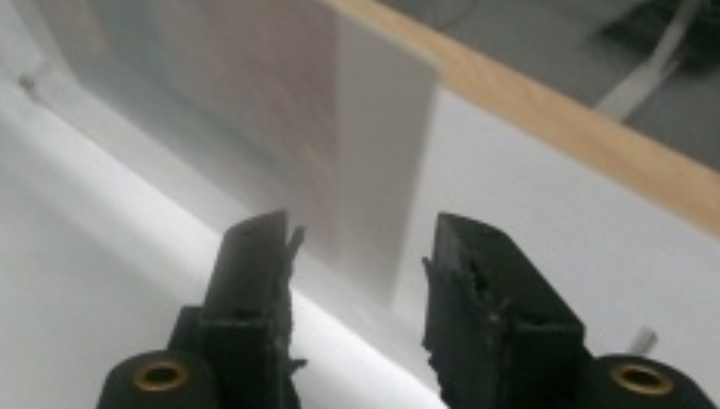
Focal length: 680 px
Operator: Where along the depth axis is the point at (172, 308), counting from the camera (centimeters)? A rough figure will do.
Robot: ~27 centimeters
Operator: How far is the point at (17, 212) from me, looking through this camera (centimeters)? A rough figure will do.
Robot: ~29 centimeters
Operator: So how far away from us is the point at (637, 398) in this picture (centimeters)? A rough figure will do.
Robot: ~7 centimeters
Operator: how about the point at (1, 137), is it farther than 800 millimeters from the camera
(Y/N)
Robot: N
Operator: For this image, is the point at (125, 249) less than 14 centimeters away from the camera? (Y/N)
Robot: N
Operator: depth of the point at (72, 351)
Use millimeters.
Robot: ~250 millimeters
